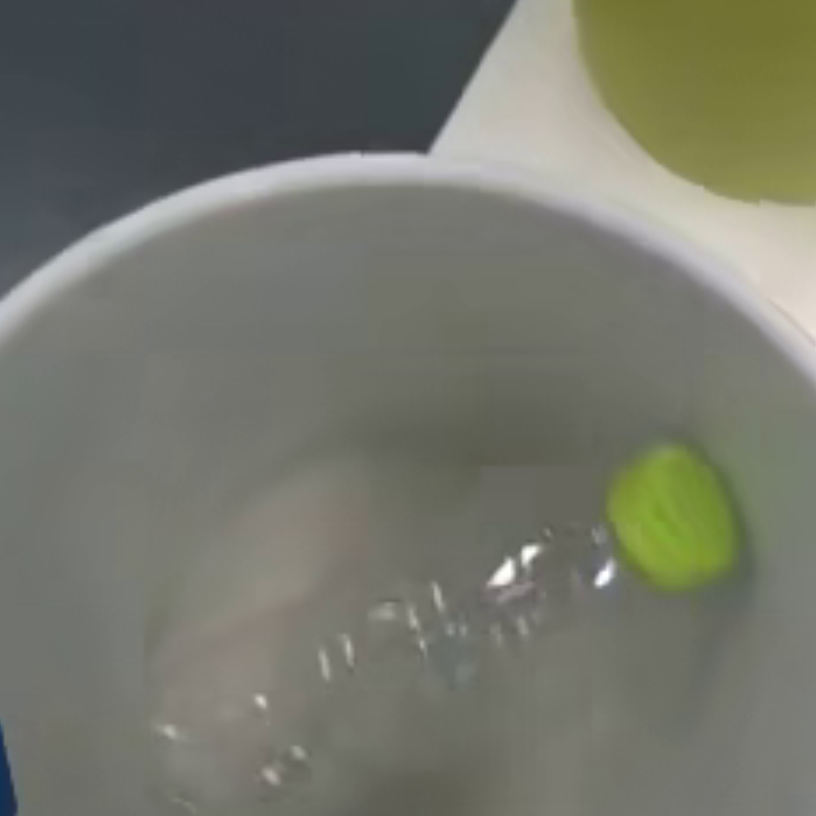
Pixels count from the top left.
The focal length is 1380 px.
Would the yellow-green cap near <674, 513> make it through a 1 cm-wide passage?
No

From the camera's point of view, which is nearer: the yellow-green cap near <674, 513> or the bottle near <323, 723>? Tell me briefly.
The yellow-green cap.

